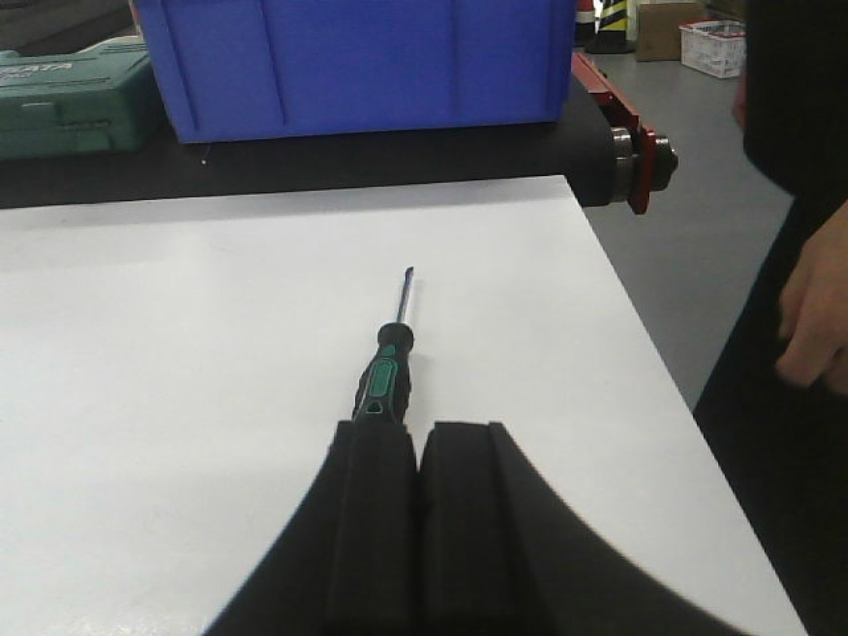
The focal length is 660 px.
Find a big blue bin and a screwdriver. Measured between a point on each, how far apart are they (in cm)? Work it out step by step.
Big blue bin: pixel (248, 69), depth ≈ 69.9 cm
Screwdriver: pixel (384, 390), depth ≈ 37.7 cm
Difference across the image ≈ 33.8 cm
Depth difference = 69.9 − 37.7 = 32.2 cm
Straight-line distance = √(difference across the image² + depth difference²) = √(33.8² + 32.2²) = 46.7 cm
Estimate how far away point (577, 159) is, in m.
0.695
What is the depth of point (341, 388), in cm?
40.5
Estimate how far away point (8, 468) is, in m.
0.369
